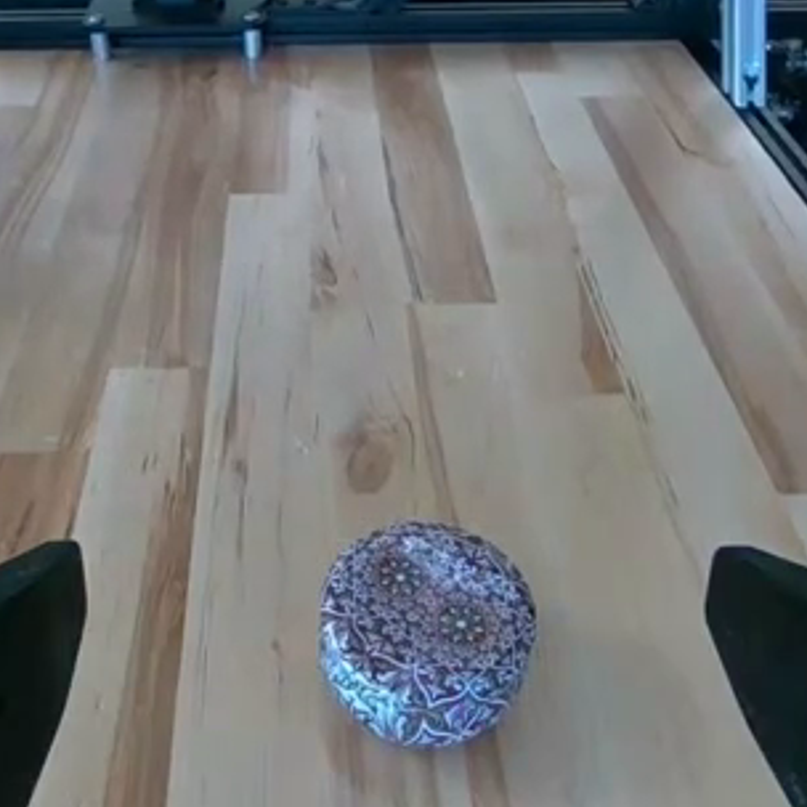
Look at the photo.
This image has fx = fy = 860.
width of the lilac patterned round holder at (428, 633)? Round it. 6 cm
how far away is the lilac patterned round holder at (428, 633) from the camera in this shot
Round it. 24 cm
